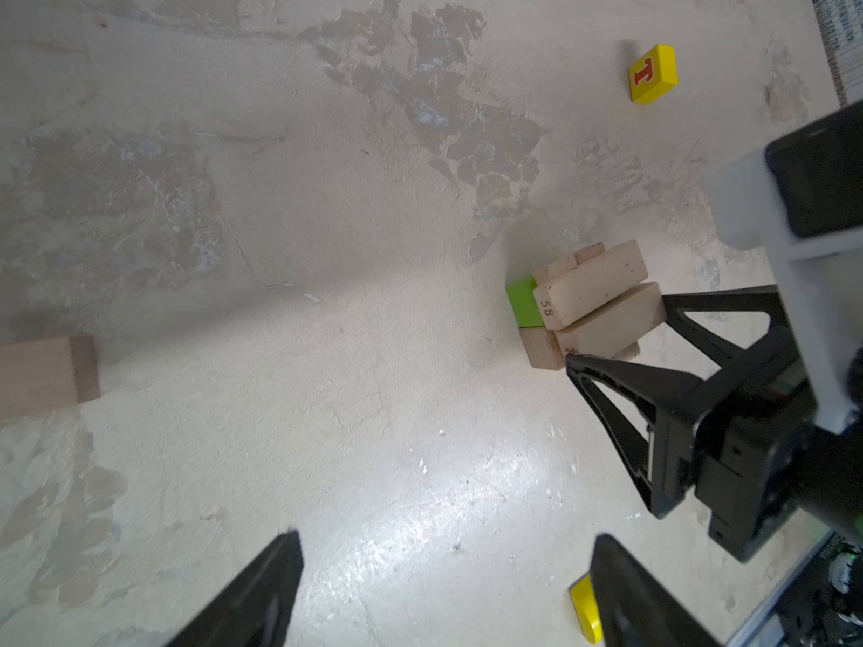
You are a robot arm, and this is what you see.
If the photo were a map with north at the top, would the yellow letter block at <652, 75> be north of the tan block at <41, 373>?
Yes.
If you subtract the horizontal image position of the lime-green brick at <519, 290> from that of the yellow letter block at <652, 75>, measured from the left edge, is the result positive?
Yes.
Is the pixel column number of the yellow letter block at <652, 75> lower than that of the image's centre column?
No.
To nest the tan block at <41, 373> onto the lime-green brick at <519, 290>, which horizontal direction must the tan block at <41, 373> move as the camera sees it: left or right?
Right.
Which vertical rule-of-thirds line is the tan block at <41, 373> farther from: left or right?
Right.
